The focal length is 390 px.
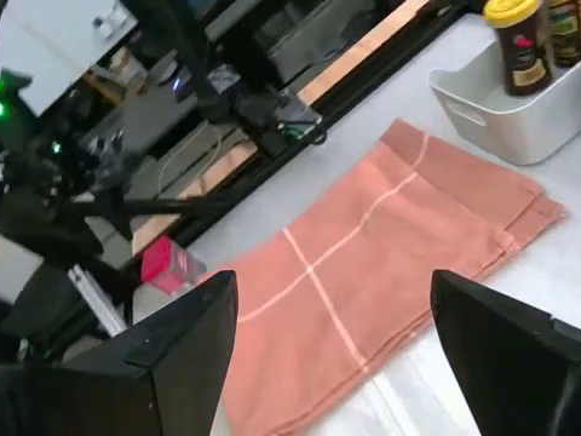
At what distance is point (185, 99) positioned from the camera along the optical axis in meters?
0.960

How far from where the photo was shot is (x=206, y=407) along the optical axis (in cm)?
8.1

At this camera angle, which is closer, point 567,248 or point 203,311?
point 203,311

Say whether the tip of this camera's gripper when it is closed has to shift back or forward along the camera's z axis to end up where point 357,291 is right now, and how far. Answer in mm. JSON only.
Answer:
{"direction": "forward", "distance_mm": 296}

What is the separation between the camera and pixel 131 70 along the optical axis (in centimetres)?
124.0

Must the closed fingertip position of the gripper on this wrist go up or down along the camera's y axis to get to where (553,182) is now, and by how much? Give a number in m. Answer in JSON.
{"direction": "up", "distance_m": 0.052}

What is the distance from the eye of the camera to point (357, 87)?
0.636 m

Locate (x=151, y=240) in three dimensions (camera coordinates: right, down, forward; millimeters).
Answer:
(-254, 41, 727)

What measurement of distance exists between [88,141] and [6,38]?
0.820 metres

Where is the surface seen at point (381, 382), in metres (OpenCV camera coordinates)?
(0.081, 0.146, 0.344)

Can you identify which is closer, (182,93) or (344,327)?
(344,327)

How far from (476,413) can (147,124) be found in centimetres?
107.6

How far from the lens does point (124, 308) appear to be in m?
0.678

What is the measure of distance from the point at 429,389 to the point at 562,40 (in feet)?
1.228

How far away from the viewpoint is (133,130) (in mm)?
1077

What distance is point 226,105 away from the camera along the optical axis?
559 mm

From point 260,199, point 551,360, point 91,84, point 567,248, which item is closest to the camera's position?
point 551,360

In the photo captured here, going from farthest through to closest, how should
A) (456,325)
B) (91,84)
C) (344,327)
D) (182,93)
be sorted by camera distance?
(91,84), (182,93), (344,327), (456,325)

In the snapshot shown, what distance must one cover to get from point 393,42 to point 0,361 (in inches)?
33.67

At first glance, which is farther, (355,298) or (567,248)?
(355,298)

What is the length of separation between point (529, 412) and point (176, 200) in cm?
61.5

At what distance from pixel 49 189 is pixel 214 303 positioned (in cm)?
43.8

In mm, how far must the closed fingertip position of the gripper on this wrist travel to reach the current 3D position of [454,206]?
323

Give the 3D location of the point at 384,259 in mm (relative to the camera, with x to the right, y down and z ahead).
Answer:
(98, 44, 408)

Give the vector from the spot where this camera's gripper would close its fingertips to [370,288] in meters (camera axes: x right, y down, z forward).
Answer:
(0.068, 0.053, 0.289)

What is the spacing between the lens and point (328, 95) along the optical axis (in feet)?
2.215

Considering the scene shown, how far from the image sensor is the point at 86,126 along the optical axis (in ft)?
10.120
